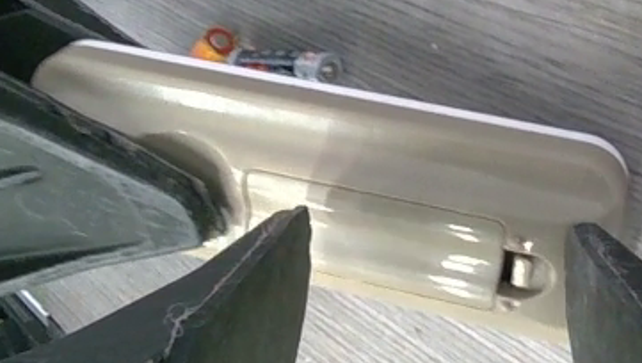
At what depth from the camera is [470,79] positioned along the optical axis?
0.181m

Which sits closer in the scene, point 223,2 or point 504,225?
point 504,225

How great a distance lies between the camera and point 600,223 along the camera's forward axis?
0.144 metres

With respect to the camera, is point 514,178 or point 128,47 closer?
point 514,178

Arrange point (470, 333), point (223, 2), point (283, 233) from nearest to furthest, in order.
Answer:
point (283, 233) < point (470, 333) < point (223, 2)

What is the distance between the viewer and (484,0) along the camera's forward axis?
171mm

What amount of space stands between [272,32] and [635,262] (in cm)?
14.7

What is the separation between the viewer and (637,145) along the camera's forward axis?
0.498 ft

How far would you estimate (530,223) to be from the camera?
0.484ft

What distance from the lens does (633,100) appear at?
0.149 metres

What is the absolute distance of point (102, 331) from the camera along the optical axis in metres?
0.095

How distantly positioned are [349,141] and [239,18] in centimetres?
10.1

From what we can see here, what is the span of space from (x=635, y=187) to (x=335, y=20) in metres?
0.095

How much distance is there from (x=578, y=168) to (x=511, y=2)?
0.144 feet

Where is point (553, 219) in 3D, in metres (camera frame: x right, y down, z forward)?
(0.046, 0.008, 0.146)

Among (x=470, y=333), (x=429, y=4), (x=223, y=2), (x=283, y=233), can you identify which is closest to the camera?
(x=283, y=233)

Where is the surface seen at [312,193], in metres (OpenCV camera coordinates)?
(-0.001, 0.002, 0.162)

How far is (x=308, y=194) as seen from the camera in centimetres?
16.2

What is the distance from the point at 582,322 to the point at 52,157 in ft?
0.358

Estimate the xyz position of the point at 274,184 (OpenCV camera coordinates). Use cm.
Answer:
(-0.9, 0.0, 16.4)

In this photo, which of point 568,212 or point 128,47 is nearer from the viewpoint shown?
point 568,212

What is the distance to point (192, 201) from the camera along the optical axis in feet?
0.540

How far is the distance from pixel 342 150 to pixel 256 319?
1.99 inches
